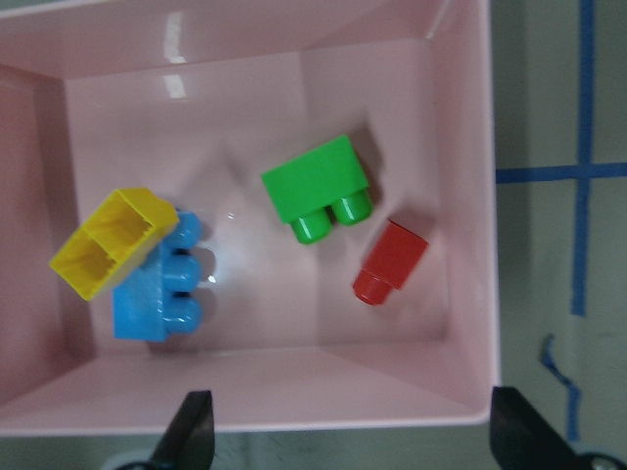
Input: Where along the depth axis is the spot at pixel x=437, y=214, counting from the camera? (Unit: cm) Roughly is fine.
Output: About 32 cm.
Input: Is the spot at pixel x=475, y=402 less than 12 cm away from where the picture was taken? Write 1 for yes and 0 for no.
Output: 0
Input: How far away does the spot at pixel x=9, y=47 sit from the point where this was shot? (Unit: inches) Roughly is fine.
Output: About 11 in.
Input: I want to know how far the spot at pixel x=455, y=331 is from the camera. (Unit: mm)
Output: About 313 mm.
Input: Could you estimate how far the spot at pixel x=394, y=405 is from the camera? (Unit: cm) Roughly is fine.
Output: About 25 cm.
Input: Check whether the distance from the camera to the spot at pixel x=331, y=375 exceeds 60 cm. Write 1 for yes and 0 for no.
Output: 0
